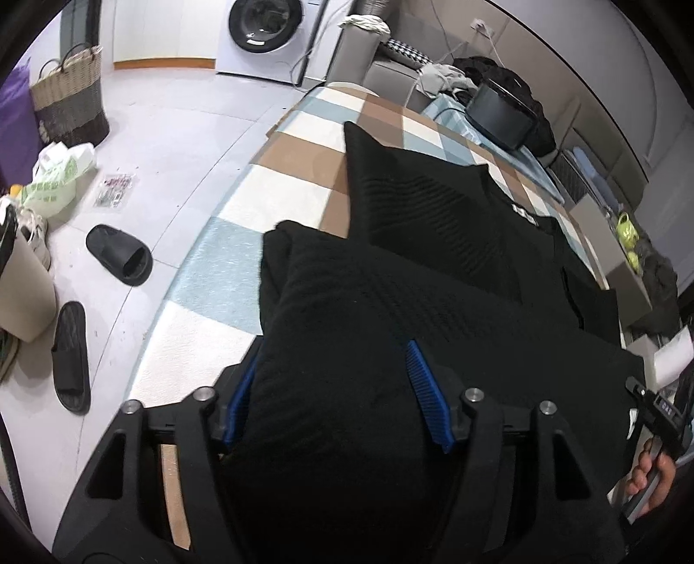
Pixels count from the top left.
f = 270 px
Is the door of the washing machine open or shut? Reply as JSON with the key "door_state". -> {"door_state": "shut"}
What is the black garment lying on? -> A checked table cover
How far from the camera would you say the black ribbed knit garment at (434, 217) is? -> ~0.217 m.
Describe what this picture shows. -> A gripper with blue pads is over a black garment spread on a table with a checked cover, with slippers on the tiled floor, a washing machine in the background, and another gripper held by a hand at the right edge.
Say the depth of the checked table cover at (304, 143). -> ~0.250 m.
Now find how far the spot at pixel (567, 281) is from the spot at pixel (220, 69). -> ~2.165 m.
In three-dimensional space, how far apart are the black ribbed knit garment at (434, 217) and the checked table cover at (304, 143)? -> ~0.148 m.
